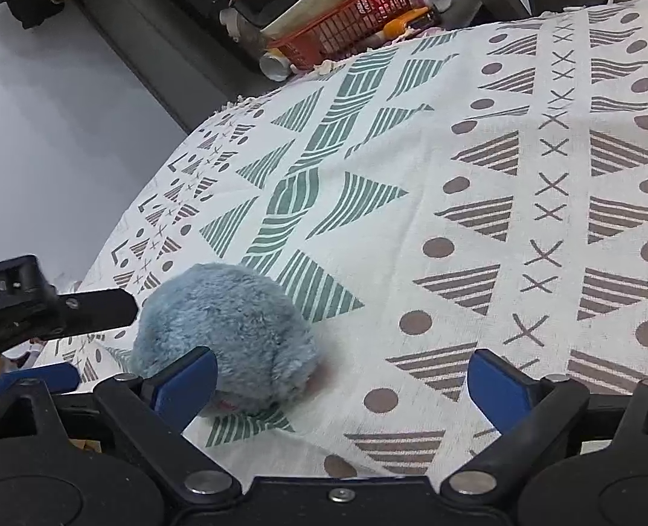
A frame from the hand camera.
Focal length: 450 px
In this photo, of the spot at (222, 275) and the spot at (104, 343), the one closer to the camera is the spot at (222, 275).
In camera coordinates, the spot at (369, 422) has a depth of 20.3 centimetres.
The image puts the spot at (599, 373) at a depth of 15.5 centimetres.
